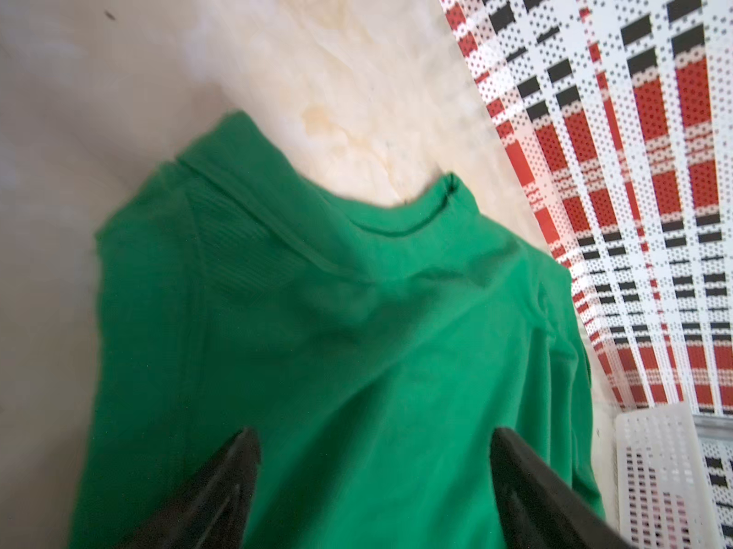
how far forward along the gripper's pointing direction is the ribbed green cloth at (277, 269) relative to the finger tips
about 4.7 centimetres
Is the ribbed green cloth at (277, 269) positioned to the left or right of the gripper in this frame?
left
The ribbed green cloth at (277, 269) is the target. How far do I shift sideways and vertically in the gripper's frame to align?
3.6 centimetres to the left and 3.4 centimetres up
